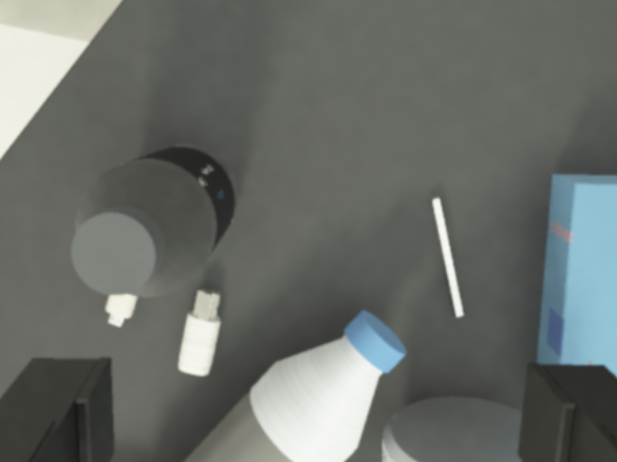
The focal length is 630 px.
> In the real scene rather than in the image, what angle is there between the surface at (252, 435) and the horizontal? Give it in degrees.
42 deg.
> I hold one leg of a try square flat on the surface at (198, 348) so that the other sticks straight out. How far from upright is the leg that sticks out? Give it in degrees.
1 deg.
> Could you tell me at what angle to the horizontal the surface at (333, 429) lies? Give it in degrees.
29 deg.
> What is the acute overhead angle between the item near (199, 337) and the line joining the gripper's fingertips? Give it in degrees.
79 deg.
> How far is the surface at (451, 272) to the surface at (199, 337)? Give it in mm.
140 millimeters.
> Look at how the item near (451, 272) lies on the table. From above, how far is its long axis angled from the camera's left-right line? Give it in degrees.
77 deg.
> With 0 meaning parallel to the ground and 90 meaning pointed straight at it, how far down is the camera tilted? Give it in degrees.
77 deg.
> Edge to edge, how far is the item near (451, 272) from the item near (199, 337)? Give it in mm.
121 millimeters.
